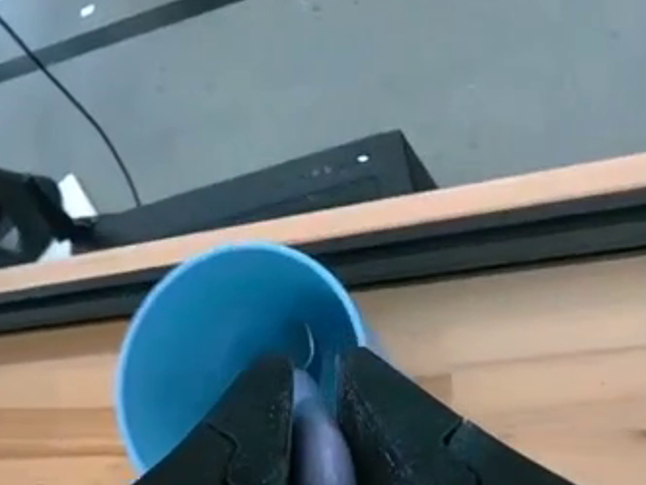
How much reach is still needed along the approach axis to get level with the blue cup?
0.088m
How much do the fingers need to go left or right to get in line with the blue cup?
0.014m left
